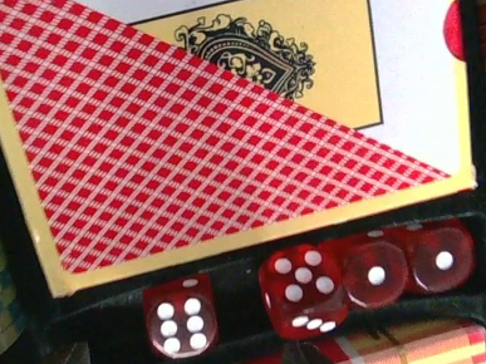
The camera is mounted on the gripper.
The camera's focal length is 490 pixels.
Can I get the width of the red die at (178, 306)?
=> 1.5 cm
